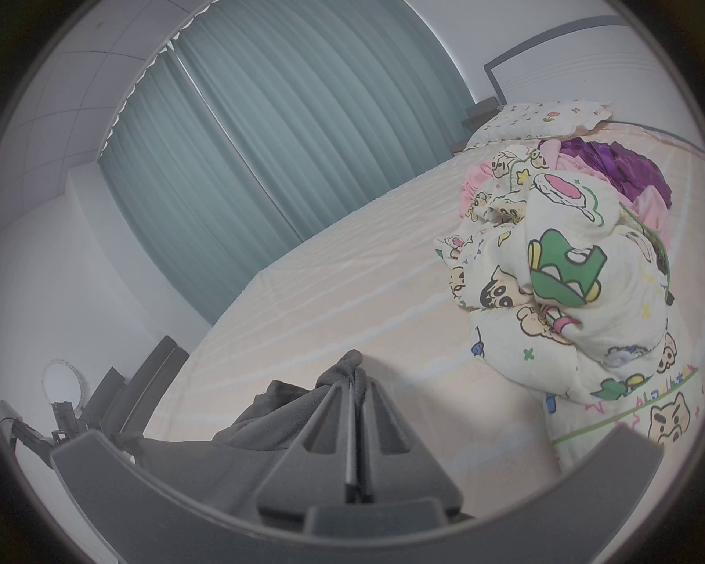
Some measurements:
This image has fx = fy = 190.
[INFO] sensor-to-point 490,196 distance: 21.5 centimeters.
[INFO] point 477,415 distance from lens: 9.9 centimeters.
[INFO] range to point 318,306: 35.0 centimeters.
